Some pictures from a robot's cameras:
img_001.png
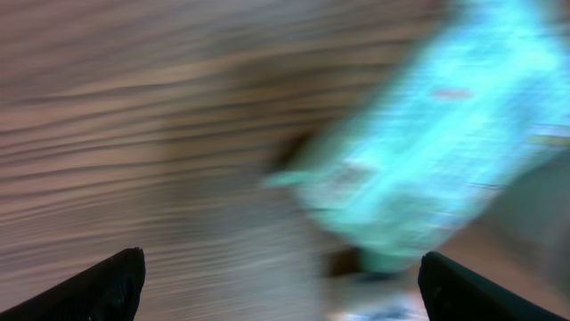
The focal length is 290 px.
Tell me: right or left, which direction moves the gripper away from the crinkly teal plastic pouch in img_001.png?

left

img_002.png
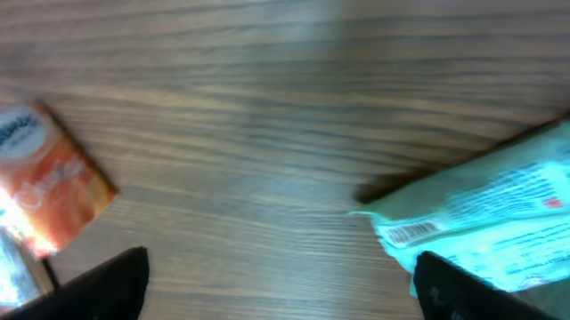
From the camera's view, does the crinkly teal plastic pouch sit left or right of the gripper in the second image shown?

right

